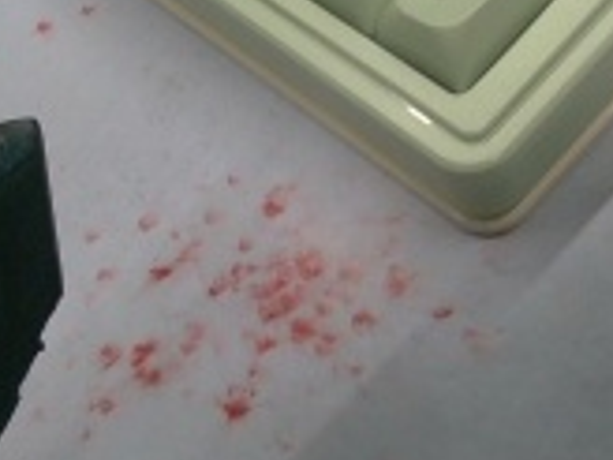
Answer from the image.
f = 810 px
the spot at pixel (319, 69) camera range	128 mm
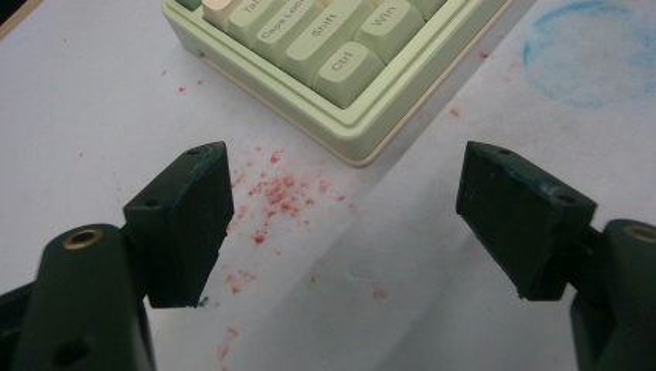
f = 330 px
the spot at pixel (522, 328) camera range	97 mm
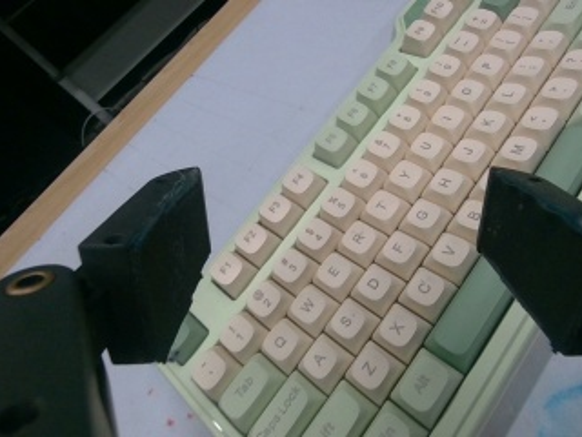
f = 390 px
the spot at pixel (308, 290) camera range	175 mm
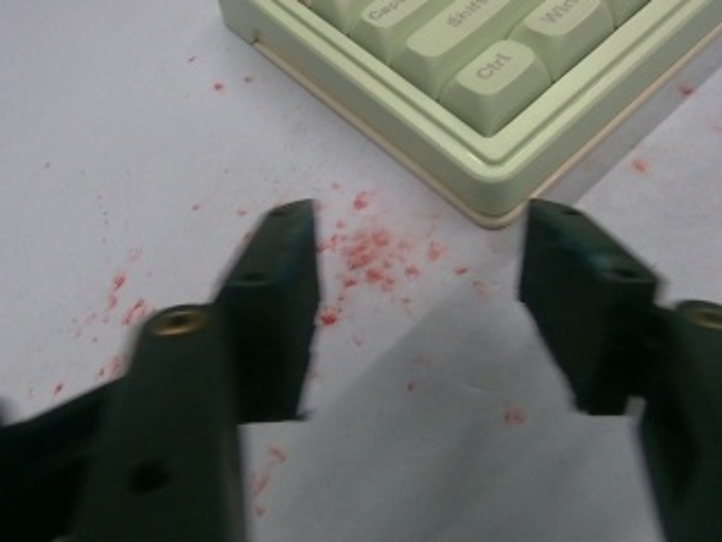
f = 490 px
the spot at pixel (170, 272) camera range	153 mm
